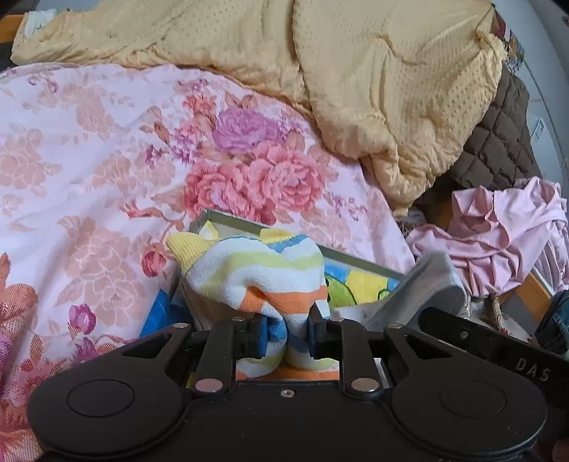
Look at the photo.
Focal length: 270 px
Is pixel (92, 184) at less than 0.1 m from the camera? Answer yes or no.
No.
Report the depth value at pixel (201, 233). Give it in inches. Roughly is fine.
About 11 in.
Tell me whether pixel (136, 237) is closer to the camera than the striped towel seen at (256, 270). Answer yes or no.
No.
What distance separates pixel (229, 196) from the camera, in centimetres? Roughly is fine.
About 36 cm.
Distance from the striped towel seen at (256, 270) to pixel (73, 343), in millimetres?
About 135 mm.
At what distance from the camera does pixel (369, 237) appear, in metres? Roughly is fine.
About 0.47 m.
